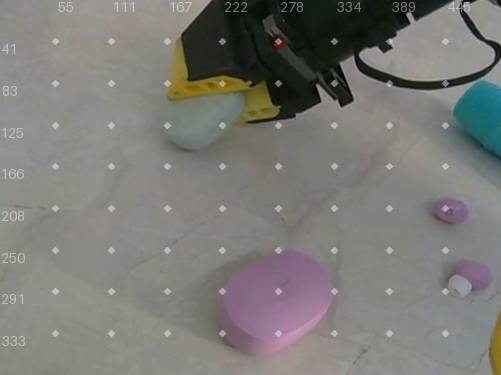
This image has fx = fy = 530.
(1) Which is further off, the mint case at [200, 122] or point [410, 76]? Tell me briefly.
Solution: Point [410, 76] is the more distant one.
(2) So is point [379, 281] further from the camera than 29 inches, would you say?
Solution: no
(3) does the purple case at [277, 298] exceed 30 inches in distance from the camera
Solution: no
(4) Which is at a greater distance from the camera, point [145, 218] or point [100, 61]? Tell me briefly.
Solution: Point [100, 61] is deeper.
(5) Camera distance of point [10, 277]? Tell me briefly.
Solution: I'd say 10.4 inches.
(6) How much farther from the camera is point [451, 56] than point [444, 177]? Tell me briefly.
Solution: 5.1 inches.
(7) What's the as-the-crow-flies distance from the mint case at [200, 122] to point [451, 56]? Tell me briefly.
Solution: Around 12.1 inches.
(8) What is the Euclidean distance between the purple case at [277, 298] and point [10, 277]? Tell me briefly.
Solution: Best guess: 5.3 inches.
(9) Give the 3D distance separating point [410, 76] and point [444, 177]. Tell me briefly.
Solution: Roughly 5.1 inches.
